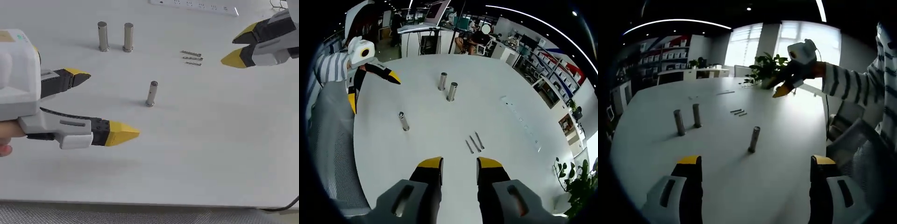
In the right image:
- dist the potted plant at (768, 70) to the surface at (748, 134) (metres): 0.726
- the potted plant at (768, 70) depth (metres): 0.822
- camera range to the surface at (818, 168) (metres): 0.067
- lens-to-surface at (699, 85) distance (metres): 0.653
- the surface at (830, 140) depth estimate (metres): 0.973
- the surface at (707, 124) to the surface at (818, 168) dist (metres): 0.282
